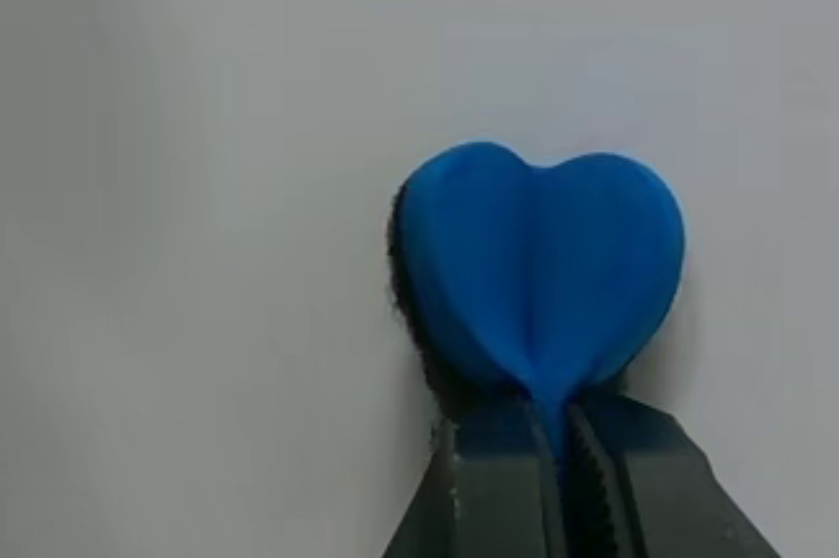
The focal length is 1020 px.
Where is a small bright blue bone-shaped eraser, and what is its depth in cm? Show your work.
Location: (543, 264)
Edge pixels: (422, 169), (643, 343)
Span in the image = √((643 − 422)² + (343 − 169)²) = 281 px
Actual span ≈ 2.8 cm
Depth = focal length × actual span ÷ span in the image = 1020 × 2.8 ÷ 281 = 10.2 cm
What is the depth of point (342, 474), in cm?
11.8
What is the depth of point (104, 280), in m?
0.125
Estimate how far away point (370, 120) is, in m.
0.115
